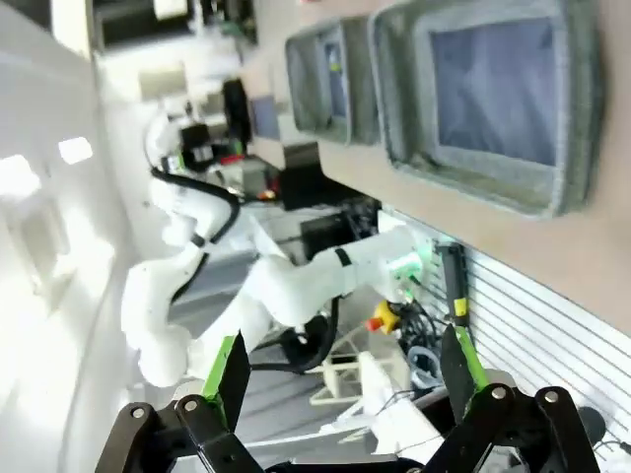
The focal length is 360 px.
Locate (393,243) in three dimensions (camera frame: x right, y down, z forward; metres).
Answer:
(0.183, 0.003, 0.855)

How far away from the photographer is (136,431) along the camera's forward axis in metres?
0.082

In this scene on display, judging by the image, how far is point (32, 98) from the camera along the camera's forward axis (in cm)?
228.9

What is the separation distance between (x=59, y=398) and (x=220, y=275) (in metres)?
3.281

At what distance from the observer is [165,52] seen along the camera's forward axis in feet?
14.260

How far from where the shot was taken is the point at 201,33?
13.273 ft

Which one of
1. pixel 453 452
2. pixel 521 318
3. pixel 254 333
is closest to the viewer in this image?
pixel 453 452

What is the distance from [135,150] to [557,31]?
571.1 centimetres

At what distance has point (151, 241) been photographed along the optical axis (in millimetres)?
5565

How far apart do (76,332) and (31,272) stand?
682 millimetres

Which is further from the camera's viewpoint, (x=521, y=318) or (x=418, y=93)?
(x=521, y=318)

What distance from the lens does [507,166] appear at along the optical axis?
1.211 feet

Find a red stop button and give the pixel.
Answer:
(383,316)

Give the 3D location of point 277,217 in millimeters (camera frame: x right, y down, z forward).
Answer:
(-329, -208, 2926)

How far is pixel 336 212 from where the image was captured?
287.1cm

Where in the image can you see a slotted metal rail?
(552, 329)

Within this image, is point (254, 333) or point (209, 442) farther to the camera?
point (254, 333)

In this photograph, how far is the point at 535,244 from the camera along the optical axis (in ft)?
1.181

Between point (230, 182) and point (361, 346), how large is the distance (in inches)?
61.01
